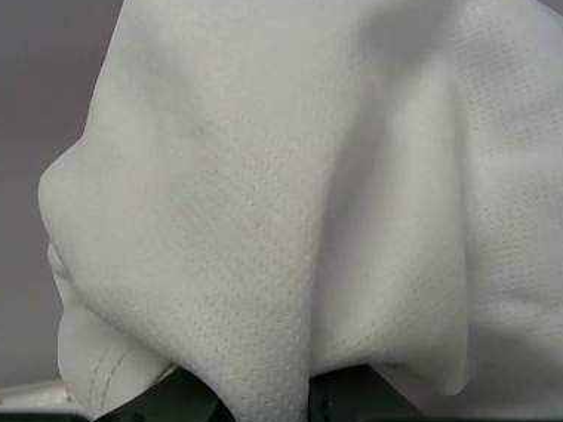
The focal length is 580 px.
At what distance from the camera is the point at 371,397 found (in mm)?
83

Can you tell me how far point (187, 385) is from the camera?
88mm

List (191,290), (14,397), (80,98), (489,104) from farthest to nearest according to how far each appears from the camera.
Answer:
(14,397) > (80,98) > (489,104) > (191,290)

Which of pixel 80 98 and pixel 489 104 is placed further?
pixel 80 98

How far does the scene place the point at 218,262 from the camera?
0.09 metres

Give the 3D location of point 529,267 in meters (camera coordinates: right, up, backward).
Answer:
(0.047, -0.011, -0.108)

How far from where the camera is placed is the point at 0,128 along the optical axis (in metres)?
0.41

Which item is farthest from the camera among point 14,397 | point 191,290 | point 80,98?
point 14,397

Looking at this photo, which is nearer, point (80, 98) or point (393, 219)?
point (393, 219)

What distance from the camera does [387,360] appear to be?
0.10 meters

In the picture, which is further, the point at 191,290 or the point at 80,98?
the point at 80,98

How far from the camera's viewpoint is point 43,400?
2.059ft

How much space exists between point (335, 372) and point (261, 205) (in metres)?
0.03

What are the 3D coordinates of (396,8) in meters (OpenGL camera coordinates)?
(0.021, 0.037, -0.109)

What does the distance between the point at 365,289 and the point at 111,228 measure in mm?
45

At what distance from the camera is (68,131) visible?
420 millimetres

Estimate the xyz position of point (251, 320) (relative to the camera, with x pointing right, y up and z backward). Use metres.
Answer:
(-0.004, -0.016, -0.086)

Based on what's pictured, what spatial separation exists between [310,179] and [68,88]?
345mm

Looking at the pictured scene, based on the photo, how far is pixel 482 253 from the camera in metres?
0.11

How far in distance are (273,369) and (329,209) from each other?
0.03 meters

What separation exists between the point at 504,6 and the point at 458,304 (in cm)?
6.0

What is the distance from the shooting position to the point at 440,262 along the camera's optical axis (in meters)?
0.10
